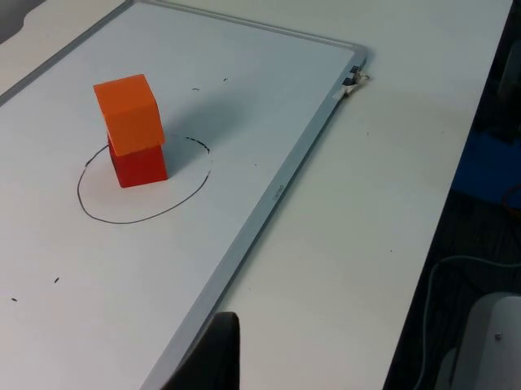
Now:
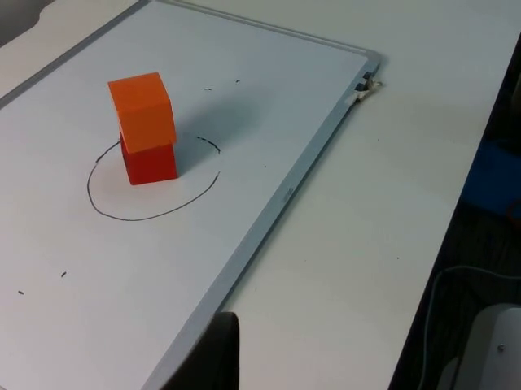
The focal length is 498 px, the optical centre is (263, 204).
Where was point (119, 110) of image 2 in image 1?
[105, 113]
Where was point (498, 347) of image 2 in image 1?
[495, 336]
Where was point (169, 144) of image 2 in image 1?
[158, 145]
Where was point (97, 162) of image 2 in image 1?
[86, 166]
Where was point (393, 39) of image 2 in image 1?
[380, 32]
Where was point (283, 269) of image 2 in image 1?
[276, 266]
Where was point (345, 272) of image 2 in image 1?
[338, 267]
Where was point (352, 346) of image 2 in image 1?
[347, 341]
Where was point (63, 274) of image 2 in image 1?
[56, 279]
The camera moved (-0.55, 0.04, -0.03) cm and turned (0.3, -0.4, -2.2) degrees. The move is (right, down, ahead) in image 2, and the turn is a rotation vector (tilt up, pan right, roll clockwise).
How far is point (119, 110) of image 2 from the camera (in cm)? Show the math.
Match in image 1: (105, 113)
Lens distortion: small
With the camera's turn undone = (105, 113) rotated by (-0.3, 0.4, 2.2) degrees = (113, 110)
Shift in x = 113 - 119 = -6 px, too small to triangulate
Depth by eye ≈ 45.2 cm
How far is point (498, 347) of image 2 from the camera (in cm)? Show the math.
Match in image 1: (495, 336)
Lens distortion: small
With the camera's turn undone = (495, 336) rotated by (-0.3, 0.4, 2.2) degrees = (494, 348)
Shift in x = 494 - 498 = -4 px, too small to triangulate
Depth by eye ≈ 62.0 cm
